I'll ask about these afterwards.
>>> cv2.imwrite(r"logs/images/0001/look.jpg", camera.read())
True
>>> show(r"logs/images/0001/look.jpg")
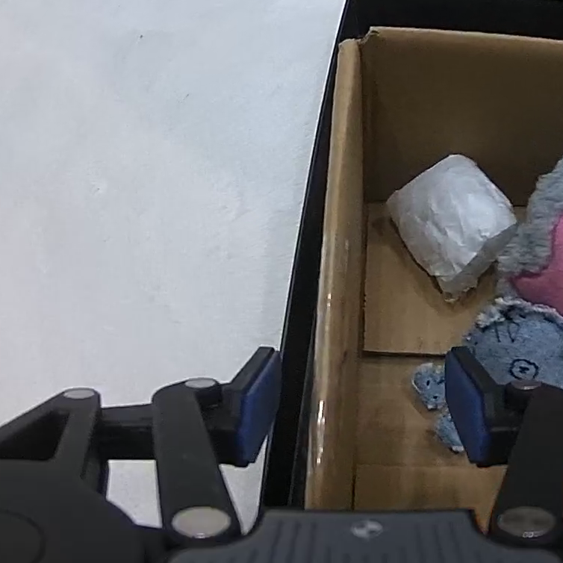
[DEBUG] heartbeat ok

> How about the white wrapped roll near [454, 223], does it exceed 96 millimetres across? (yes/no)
no
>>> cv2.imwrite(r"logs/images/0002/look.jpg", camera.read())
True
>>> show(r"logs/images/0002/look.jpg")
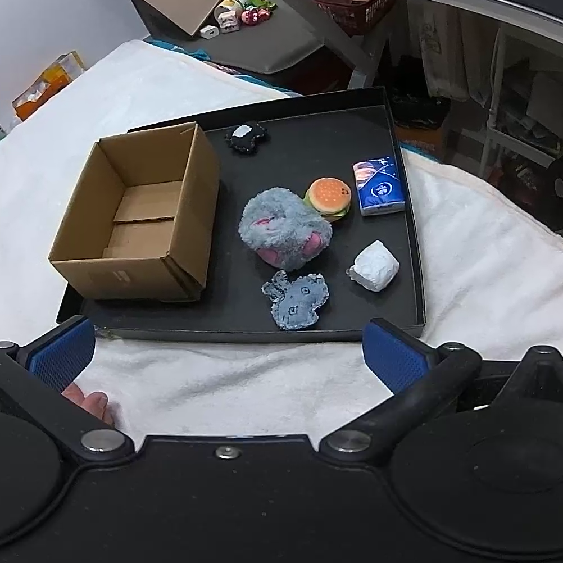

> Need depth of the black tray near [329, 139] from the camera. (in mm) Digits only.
557
